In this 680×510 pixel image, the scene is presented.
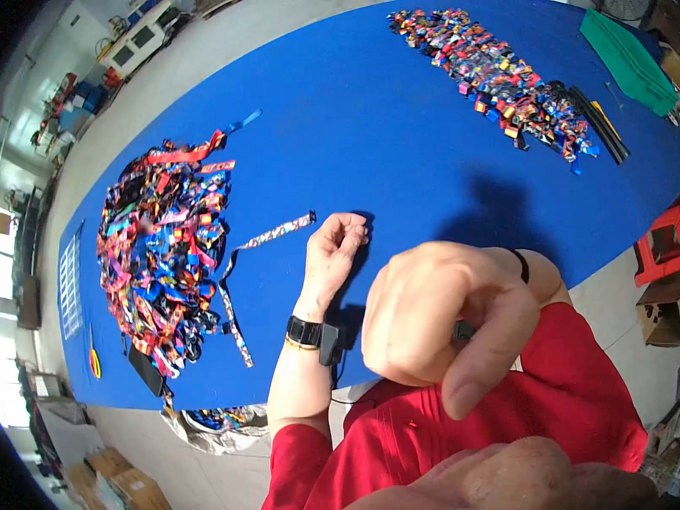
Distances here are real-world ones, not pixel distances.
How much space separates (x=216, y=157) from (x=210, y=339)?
1.399 feet

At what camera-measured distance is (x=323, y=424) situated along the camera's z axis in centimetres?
36.7

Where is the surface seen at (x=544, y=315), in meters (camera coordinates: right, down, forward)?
(0.240, 0.074, 0.234)

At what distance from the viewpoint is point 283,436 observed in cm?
31.3

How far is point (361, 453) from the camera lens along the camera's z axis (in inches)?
9.02

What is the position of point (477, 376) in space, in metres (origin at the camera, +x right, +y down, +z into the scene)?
(0.053, 0.049, 0.085)

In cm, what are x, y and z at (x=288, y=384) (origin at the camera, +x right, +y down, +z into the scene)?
(-8.3, 19.9, 36.3)

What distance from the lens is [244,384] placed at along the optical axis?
17.65 inches

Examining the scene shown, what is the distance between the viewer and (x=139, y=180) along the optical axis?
0.538 meters

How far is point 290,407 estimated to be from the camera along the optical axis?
353 millimetres

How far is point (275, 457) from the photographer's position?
0.917 feet

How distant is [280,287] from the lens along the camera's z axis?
17.97 inches

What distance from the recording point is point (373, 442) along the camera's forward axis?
238 mm
